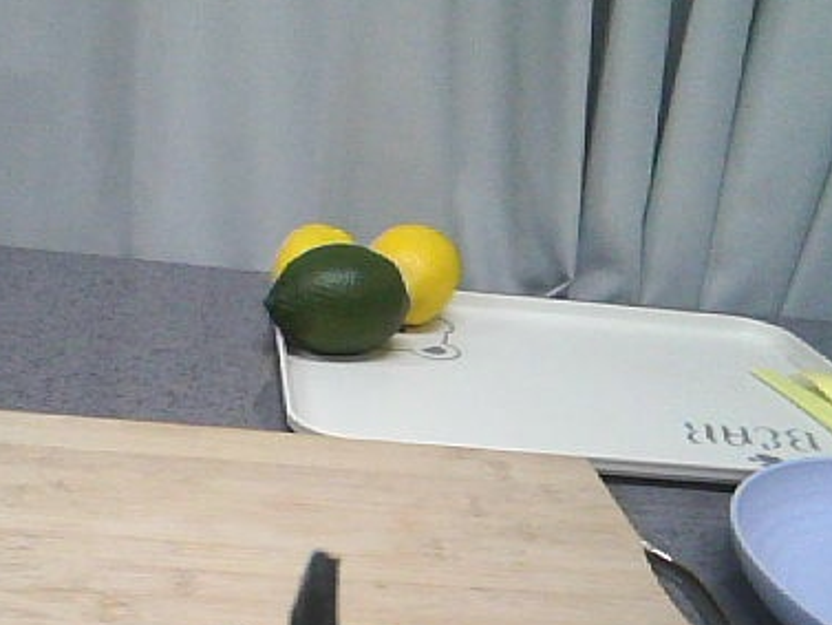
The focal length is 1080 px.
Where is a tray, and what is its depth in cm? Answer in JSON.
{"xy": [643, 392], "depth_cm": 68.4}
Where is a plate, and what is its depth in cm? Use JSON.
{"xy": [826, 531], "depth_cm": 52.3}
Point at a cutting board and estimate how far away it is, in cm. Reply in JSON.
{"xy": [16, 604], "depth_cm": 38.2}
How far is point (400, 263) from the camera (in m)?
0.708
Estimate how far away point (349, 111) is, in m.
0.787
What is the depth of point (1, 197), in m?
0.795
